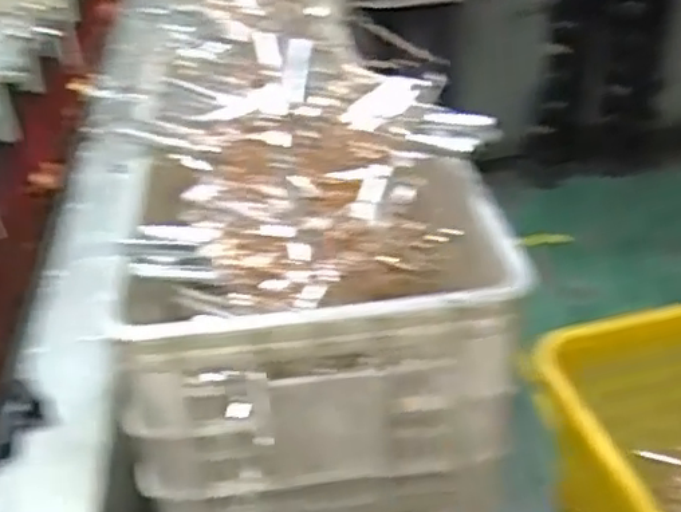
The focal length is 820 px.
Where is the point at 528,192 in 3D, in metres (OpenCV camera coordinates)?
(0.561, -0.189, 2.459)

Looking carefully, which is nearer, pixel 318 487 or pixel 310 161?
pixel 318 487

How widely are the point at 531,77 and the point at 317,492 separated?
226.7 cm

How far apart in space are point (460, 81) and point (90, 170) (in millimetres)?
1858

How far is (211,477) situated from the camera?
0.736 meters

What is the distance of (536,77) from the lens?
2.785 m

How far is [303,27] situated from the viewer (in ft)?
4.351

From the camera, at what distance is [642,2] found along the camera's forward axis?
2.564m

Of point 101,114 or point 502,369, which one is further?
point 101,114

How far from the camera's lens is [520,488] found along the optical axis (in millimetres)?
1883

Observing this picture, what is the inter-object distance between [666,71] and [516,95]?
48.2 centimetres

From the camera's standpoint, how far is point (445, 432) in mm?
744

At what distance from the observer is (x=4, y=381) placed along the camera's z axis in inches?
30.20

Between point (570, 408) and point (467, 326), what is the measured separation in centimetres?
73.0

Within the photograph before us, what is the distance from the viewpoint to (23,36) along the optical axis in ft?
3.787

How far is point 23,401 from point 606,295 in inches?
82.48

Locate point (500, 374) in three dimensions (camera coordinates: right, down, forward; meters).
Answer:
(0.140, 0.104, 0.716)

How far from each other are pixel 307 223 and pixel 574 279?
1.870m

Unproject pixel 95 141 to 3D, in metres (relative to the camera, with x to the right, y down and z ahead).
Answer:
(-0.354, -0.166, 1.197)

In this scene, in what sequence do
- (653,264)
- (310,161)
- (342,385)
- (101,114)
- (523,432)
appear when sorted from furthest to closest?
(653,264), (523,432), (101,114), (310,161), (342,385)

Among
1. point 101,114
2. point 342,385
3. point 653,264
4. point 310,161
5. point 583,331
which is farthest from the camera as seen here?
point 653,264

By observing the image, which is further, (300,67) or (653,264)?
(653,264)

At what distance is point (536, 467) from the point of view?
183.7 cm
